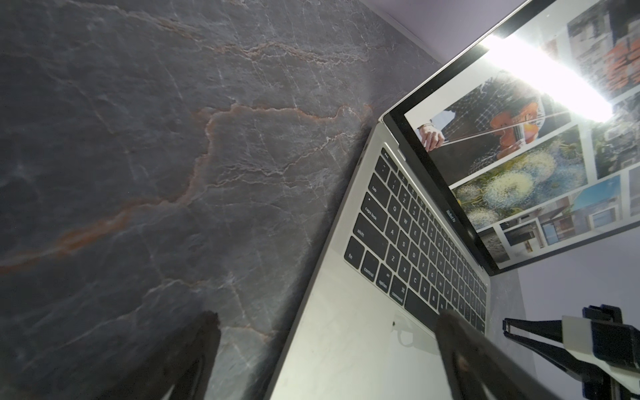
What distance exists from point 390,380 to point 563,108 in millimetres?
250

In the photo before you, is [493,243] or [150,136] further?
[493,243]

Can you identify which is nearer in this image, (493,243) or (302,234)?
(302,234)

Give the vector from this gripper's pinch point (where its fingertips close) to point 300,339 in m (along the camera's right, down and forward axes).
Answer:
(-0.012, 0.023, 0.029)

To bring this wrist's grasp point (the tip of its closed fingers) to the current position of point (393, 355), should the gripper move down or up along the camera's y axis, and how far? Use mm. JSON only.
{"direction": "down", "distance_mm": 65}

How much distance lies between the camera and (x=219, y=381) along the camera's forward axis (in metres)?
0.10

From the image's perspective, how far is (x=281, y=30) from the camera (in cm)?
15.5

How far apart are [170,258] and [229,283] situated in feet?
0.09

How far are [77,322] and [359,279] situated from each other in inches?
5.51

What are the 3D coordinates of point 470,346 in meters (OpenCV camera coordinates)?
(0.048, 0.045, 0.072)

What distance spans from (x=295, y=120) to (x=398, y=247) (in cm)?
13.2

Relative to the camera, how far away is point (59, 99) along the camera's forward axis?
83mm

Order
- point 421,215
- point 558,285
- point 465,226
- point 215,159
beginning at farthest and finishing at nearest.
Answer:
point 558,285 > point 465,226 > point 421,215 > point 215,159

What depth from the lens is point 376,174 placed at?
18.9 centimetres

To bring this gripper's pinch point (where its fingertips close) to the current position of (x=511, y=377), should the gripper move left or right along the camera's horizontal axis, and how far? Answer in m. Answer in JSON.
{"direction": "right", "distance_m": 0.052}

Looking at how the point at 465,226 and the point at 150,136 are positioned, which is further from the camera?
the point at 465,226

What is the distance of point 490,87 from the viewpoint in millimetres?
181

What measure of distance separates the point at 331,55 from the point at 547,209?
27.5cm

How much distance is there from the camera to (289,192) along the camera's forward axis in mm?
139

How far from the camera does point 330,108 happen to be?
17.3 cm

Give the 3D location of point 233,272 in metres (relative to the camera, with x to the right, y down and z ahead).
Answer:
(-0.044, 0.035, 0.112)

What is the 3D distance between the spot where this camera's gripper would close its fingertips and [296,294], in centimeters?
4.1

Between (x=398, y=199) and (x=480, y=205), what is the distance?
0.12 m

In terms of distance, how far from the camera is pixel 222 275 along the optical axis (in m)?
0.11

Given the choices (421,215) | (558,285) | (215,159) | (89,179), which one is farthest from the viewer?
(558,285)

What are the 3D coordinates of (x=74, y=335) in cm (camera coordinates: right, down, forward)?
(-8.5, 4.4, 7.7)

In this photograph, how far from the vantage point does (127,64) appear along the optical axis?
0.10 meters
